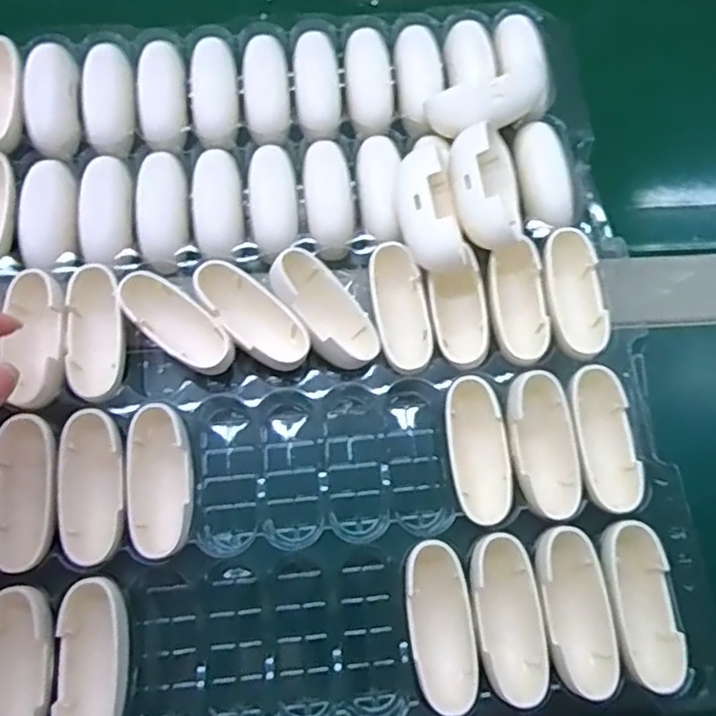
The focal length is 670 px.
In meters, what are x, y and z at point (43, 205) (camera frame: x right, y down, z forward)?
(-0.174, -0.085, 0.360)

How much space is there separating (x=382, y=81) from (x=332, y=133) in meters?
0.048

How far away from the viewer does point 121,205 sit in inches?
14.12

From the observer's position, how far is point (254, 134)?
379mm

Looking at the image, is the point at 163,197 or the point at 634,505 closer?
the point at 634,505

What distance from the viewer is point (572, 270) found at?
36.3 cm

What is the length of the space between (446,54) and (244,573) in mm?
315

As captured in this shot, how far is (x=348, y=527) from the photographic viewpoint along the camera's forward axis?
0.340 m

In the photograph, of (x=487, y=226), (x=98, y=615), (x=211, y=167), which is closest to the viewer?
(x=98, y=615)

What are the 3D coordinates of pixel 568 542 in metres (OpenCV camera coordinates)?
(0.103, 0.089, 0.335)

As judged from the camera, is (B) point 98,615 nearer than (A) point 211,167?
Yes

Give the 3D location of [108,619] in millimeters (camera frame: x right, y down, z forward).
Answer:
(-112, 117, 306)

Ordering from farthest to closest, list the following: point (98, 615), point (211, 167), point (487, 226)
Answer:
1. point (211, 167)
2. point (487, 226)
3. point (98, 615)

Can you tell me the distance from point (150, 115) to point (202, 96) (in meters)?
0.032

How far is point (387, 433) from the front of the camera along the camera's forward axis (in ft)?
1.152

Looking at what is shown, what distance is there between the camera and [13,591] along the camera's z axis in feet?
0.994

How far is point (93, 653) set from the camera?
0.305 metres

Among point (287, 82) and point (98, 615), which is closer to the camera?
point (98, 615)

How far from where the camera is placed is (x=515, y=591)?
32.3 cm

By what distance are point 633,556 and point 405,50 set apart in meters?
0.310

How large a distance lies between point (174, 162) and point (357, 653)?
275mm

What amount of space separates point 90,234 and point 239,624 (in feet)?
0.701

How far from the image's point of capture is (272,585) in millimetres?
329
